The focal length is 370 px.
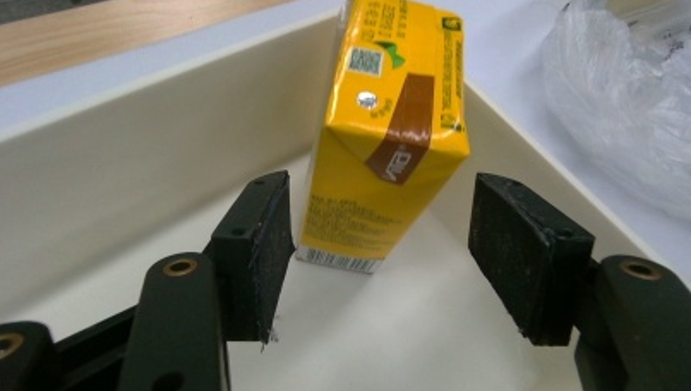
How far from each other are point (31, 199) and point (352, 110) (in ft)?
0.38

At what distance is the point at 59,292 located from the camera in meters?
0.17

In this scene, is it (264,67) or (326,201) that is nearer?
(326,201)

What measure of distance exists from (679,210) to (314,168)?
0.27 m

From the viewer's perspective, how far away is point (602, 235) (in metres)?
0.14

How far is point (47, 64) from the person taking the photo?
242 millimetres

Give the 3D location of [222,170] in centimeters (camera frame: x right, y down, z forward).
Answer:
(-6.2, -1.3, 18.7)

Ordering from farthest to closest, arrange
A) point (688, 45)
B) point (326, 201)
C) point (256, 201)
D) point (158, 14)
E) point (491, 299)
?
point (688, 45) → point (158, 14) → point (491, 299) → point (326, 201) → point (256, 201)

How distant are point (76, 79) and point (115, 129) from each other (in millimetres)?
130

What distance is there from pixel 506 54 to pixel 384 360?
0.824 feet

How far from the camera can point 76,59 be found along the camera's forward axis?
0.814 feet

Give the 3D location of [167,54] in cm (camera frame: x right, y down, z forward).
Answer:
(-11.7, -9.3, 24.2)

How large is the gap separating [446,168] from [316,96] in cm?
11.0

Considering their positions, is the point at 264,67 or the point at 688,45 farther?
the point at 688,45

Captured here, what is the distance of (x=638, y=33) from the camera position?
321 millimetres

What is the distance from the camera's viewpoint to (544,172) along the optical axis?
5.72 inches

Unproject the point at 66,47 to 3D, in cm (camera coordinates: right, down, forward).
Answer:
(-19.1, -10.1, 25.2)

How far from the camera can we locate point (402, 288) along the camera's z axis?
0.19m

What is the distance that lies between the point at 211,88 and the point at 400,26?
0.248 feet

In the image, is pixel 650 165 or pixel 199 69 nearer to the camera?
pixel 199 69

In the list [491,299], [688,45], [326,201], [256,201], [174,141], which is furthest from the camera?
[688,45]

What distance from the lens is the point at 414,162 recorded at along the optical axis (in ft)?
0.34

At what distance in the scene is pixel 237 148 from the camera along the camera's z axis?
0.598 feet
